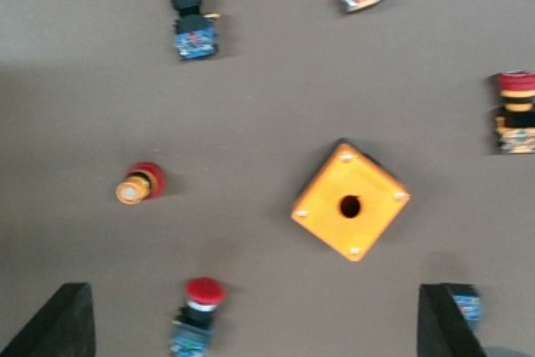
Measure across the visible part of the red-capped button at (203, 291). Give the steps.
Real size ≈ 3.8 cm
Edges: (186, 291), (224, 291)
Size in pixels = 224 - 186 = 38 px
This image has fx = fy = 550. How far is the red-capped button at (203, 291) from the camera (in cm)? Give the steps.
Distance from the camera = focal length × real size / size in pixels = 550 × 3.8 / 38 = 55.0 cm
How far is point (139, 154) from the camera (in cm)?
55.3
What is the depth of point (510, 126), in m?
0.508
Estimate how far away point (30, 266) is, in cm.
57.6
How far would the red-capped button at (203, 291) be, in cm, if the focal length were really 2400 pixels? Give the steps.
Distance from the camera = focal length × real size / size in pixels = 2400 × 3.8 / 38 = 240.0 cm
